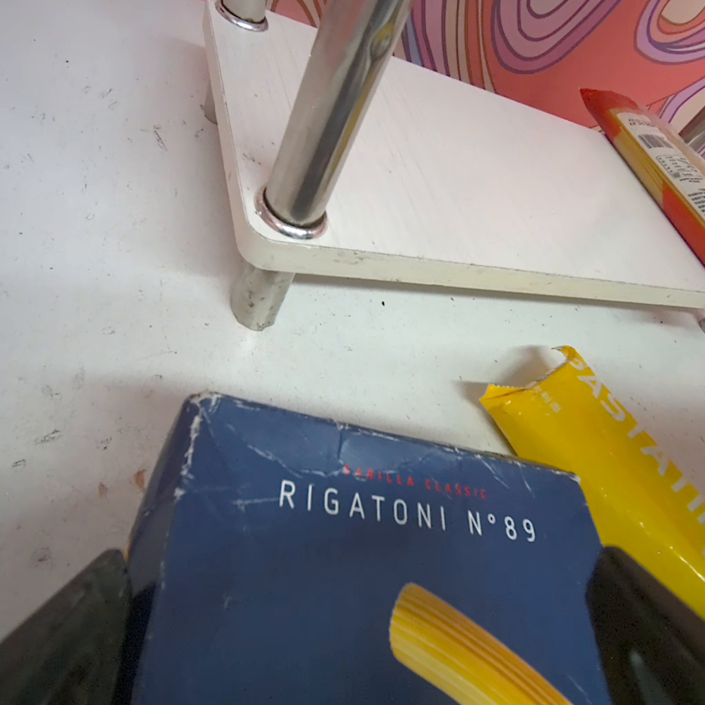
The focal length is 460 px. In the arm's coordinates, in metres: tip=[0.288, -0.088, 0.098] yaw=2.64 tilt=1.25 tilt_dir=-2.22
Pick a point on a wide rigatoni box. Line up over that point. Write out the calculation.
Wide rigatoni box: pixel (336, 591)
Going straight down, the gripper lands at: (314, 609)
Gap right in the picture ≈ 0.006 m
Gap up in the picture ≈ 0.004 m
Picture right, in the arm's axes = (cos(yaw), sin(yaw)) = (cos(2.64), sin(2.64)) = (-0.877, 0.481)
Picture up, in the arm's axes = (-sin(yaw), cos(yaw)) = (-0.481, -0.877)
Move = gap right * picture right + gap up * picture up = 0.006 * (-0.877, 0.481) + 0.004 * (-0.481, -0.877) = (-0.007, -0.001) m
Target = tip + move = (0.288, -0.088) + (-0.007, -0.001) = (0.281, -0.089) m
Distance to move = sqrt((-0.007)^2 + (-0.001)^2) = 0.007 m
Already lined up (within 0.02 m)? 0.007 < 0.02, so yes
